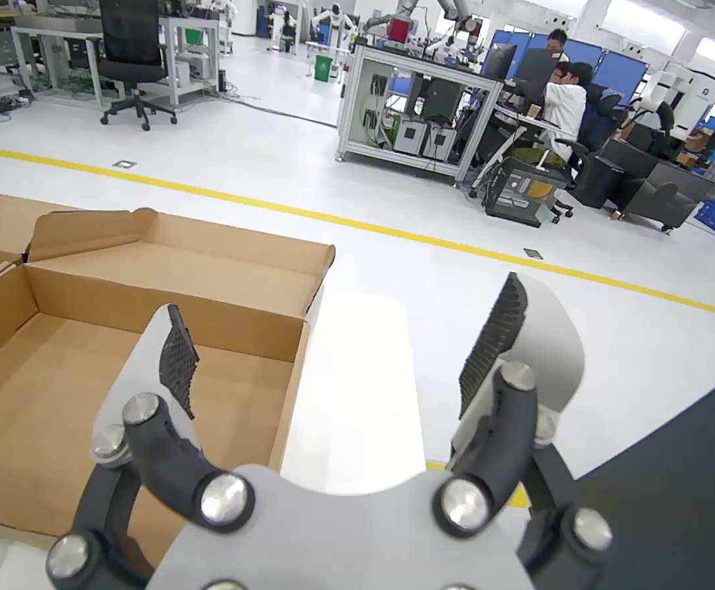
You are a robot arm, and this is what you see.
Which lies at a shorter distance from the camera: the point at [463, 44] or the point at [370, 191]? the point at [370, 191]
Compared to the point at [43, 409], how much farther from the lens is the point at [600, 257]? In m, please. roughly 2.32 m
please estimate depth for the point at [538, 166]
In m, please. roughly 2.63 m
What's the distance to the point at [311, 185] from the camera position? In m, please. roughly 2.37 m
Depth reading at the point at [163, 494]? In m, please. roughly 0.06 m
